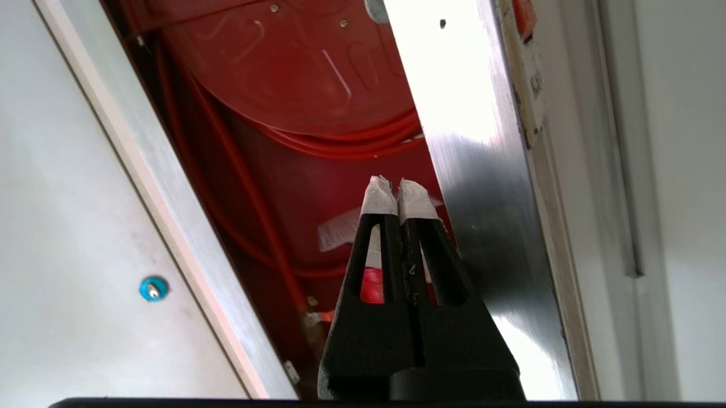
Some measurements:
Quick one: depth of the door @ column 113, row 249?
[1] 1.26 meters
[2] 0.65 meters
2
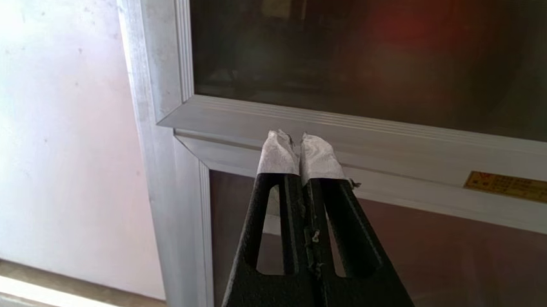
Quick one: depth of the silver rail @ column 427, row 155?
[1] 0.54 meters
[2] 0.33 meters
[3] 1.48 meters
[4] 0.89 meters
2
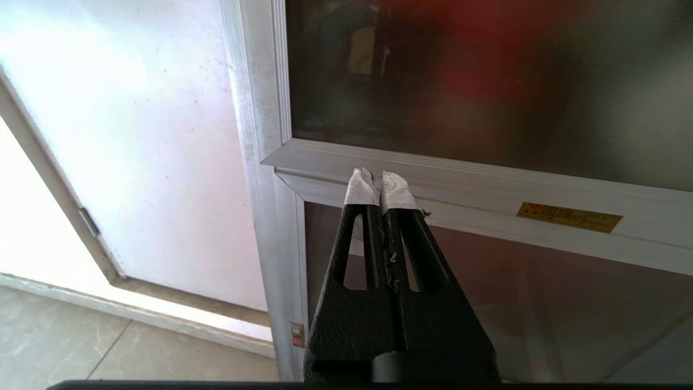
Quick one: depth of the small yellow label @ column 568, row 216?
[1] 0.16 meters
[2] 0.08 meters
[3] 0.32 meters
[4] 0.04 meters
3
